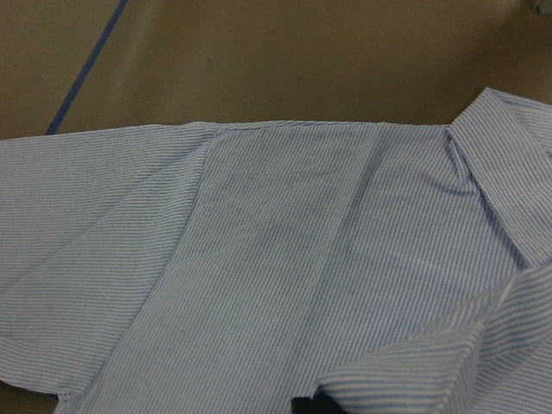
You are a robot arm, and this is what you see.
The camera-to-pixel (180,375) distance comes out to 0.261 m.
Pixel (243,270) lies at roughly 0.278 m from the camera.
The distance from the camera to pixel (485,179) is 0.262 m.
